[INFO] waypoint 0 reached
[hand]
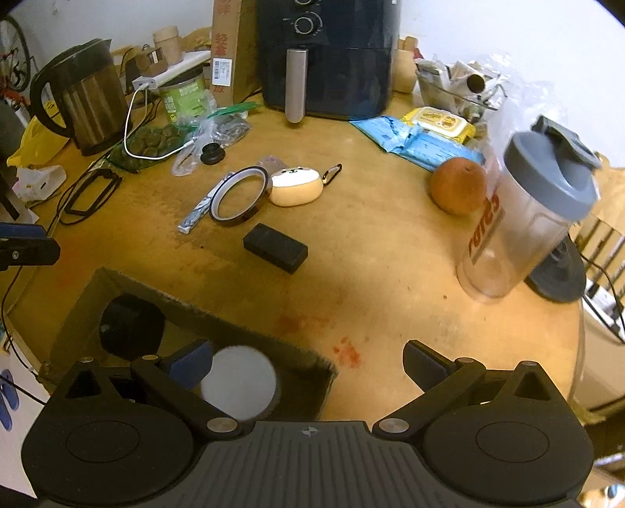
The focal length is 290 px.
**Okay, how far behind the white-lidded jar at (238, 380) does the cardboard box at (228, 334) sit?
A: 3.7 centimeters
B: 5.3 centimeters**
A

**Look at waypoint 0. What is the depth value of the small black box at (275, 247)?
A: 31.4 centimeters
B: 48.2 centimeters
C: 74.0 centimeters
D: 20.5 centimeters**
A

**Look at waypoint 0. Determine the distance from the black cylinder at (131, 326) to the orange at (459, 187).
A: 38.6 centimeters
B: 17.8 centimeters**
A

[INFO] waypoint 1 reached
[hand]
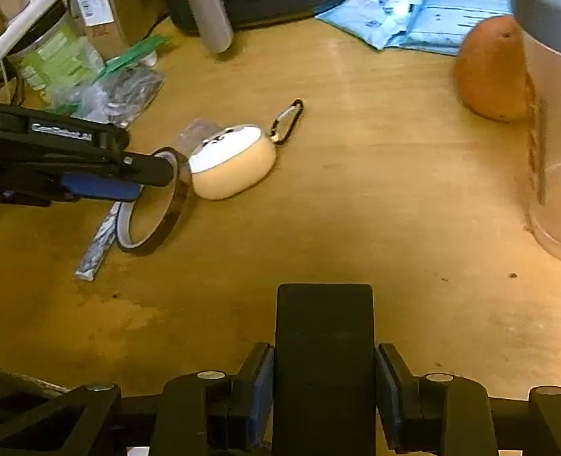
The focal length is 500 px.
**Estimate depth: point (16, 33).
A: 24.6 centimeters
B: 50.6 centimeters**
B

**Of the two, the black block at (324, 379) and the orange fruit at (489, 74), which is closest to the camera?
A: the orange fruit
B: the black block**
B

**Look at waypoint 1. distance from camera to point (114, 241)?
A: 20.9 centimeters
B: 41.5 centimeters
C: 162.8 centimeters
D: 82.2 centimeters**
B

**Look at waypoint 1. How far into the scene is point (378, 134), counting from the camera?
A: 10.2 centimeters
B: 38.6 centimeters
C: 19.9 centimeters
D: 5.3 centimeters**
B

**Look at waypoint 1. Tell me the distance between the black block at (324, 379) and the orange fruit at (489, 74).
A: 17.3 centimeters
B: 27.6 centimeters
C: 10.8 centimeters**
B

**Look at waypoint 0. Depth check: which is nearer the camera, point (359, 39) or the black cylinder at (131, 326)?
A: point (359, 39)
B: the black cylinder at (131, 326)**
B

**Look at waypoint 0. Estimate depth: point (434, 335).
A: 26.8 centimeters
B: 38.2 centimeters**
A

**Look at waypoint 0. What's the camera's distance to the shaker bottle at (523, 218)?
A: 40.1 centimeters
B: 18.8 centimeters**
B

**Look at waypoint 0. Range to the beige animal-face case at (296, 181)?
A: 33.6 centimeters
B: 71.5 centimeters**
A

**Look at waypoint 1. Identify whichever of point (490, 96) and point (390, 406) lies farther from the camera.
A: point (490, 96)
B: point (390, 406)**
A

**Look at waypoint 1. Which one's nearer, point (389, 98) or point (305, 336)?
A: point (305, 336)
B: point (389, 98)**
A

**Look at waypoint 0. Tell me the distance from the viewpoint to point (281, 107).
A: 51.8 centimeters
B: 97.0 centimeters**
A

